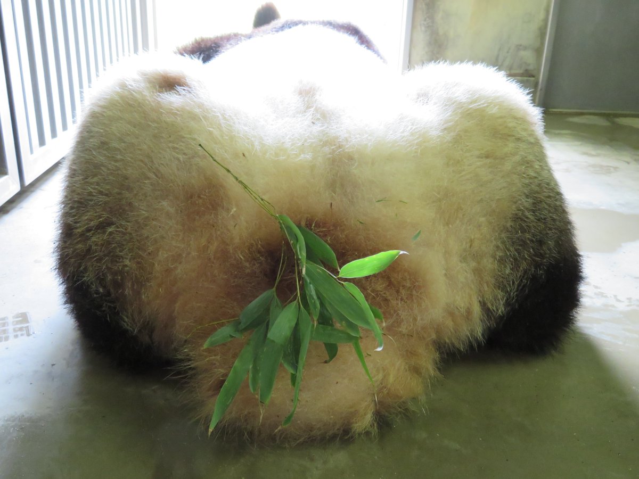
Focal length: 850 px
Query: More than 96 cm wide: is that true of the giant panda at column 332, row 185?
Result: Nope.
Query: How far from the camera would you say the giant panda at column 332, row 185 is? Use centimeters.
Result: 121.7
Query: What would the bamboo leaf at column 302, row 357 measure tip to tip? Use centimeters.
Result: 14.0
Query: Give me the direct distance from the bamboo leaf at column 302, row 357 to the giant panda at column 332, row 185. Use centimeters.
Result: 29.3
